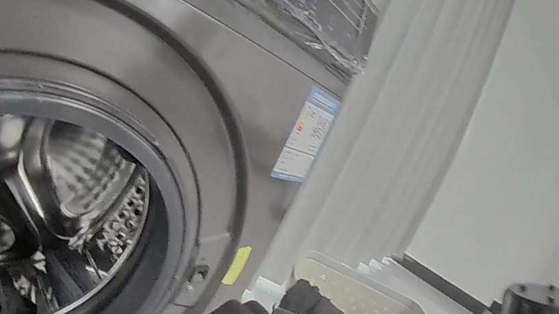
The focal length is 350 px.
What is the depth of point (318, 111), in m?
0.405
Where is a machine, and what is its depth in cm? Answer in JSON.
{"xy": [28, 57], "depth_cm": 20.2}
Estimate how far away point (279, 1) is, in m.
0.291
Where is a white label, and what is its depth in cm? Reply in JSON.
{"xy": [314, 122], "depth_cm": 40.7}
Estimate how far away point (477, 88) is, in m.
2.095
